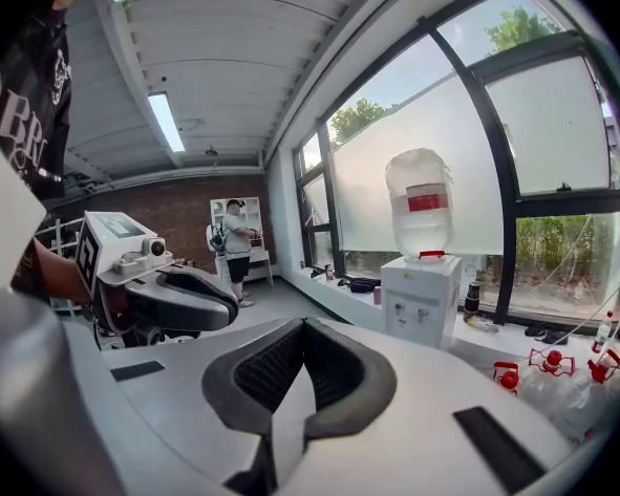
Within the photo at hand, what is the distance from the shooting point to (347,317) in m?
1.524

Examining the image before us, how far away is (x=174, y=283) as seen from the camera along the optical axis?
0.463 feet

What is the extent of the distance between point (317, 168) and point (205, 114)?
182.8cm

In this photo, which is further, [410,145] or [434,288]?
[410,145]

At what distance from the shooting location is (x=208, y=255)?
116.88 inches

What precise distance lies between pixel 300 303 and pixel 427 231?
198.9 centimetres

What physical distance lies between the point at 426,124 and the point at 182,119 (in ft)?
9.446

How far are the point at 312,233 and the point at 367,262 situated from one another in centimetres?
122.2

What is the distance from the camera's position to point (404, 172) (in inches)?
22.39

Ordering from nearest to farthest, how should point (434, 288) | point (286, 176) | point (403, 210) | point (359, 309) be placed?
point (434, 288) < point (403, 210) < point (359, 309) < point (286, 176)

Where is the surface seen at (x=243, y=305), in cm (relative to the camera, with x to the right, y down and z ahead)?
(-100.2, 88.7, 225.0)

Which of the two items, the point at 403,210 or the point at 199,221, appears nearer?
the point at 403,210

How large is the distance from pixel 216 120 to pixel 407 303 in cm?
301.0

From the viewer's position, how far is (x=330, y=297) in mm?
1762

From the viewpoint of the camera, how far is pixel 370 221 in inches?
61.39

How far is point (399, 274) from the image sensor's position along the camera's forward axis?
628 mm

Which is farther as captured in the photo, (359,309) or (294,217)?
(294,217)

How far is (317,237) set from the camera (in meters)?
2.608

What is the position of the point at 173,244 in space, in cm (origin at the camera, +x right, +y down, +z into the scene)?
(-277.0, -4.5, 263.6)

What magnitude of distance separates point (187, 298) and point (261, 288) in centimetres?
308.9

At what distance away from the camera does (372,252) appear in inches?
64.04

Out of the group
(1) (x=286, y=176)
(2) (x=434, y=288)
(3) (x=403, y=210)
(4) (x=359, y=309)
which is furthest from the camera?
(1) (x=286, y=176)

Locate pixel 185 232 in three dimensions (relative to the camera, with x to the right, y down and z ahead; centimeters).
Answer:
(-253.7, -30.6, 272.5)
